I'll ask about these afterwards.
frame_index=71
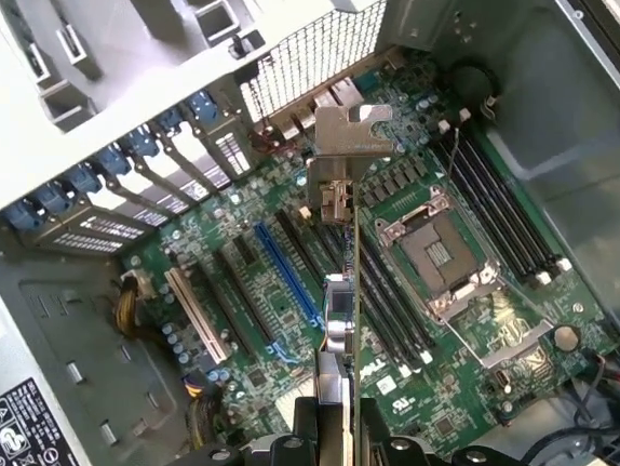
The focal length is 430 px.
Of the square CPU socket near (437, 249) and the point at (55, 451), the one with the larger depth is the square CPU socket near (437, 249).
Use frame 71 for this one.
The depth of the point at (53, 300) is 10 in.
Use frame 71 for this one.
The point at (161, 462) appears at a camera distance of 10 in.
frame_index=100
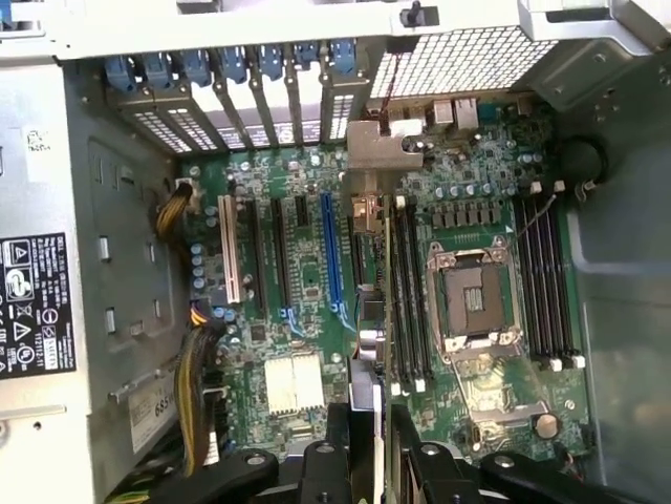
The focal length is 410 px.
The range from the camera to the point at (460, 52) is 10 in.
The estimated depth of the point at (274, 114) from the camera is 11 in.
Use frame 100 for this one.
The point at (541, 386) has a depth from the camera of 14 in.
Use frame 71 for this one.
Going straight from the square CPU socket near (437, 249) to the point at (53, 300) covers 11 in.
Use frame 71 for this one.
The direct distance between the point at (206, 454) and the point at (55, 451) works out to 6 in.
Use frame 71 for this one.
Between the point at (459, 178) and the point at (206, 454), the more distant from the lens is the point at (459, 178).
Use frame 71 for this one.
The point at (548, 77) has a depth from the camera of 11 in.
